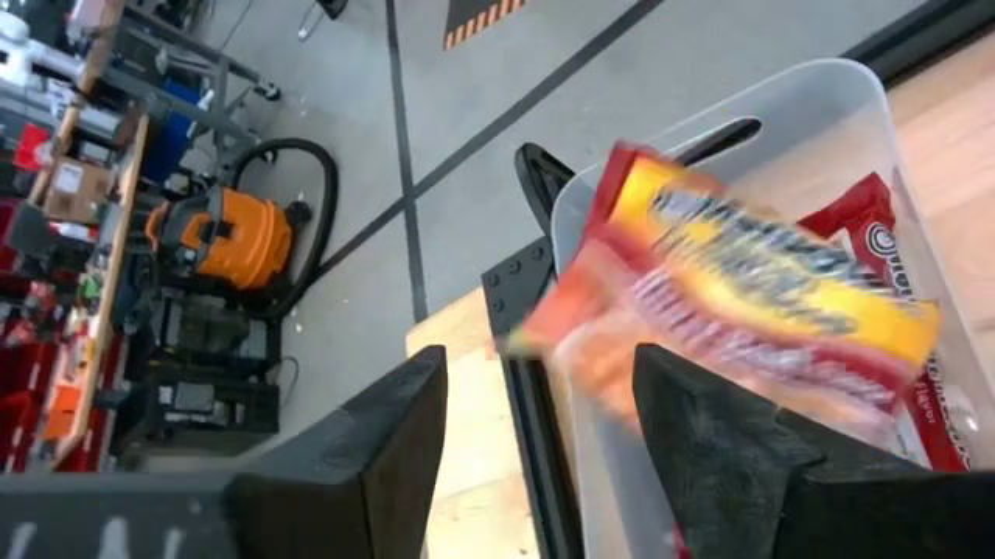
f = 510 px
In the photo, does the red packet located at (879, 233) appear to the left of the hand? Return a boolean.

false

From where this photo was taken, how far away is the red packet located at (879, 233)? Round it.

Maybe 19 cm.

